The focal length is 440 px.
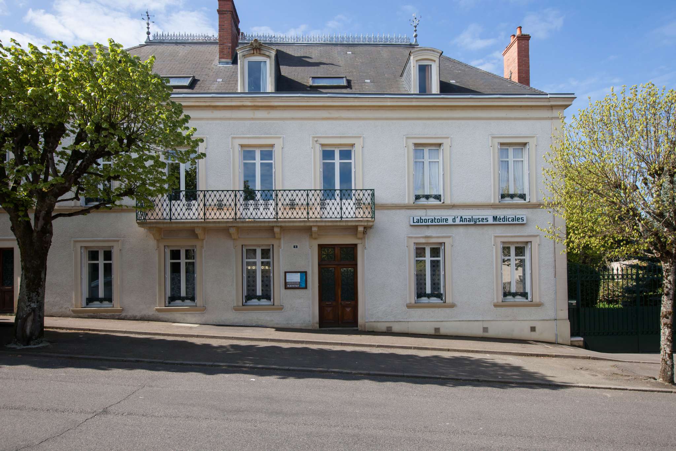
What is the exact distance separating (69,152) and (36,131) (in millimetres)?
3221

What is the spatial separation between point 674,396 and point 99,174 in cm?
1288

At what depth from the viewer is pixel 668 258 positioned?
9359 millimetres

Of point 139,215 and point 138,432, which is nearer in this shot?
point 138,432

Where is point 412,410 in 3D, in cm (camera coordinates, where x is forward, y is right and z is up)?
(682, 114, -284)

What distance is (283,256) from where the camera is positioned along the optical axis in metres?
13.4

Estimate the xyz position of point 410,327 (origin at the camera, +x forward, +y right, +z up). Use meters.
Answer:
(13.51, 2.22, -3.11)

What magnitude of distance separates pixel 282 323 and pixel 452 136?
7.79 metres

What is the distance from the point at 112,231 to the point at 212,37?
9.28 m

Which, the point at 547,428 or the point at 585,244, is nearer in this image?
the point at 547,428

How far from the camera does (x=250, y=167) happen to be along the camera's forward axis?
13758mm

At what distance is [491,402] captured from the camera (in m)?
7.43

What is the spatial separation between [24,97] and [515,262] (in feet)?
44.2

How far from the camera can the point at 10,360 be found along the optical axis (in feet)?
28.6

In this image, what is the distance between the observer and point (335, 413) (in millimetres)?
6520

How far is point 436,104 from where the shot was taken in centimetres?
1367

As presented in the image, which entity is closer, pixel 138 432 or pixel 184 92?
pixel 138 432

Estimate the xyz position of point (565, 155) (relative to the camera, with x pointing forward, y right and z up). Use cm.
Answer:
(1010, 520, 160)

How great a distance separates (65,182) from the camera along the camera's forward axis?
988cm

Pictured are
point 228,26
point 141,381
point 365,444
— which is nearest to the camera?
point 365,444

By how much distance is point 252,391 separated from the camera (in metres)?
7.41

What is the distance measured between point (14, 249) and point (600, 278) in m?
18.1

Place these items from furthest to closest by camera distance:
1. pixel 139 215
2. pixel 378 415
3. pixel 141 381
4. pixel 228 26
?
pixel 228 26
pixel 139 215
pixel 141 381
pixel 378 415
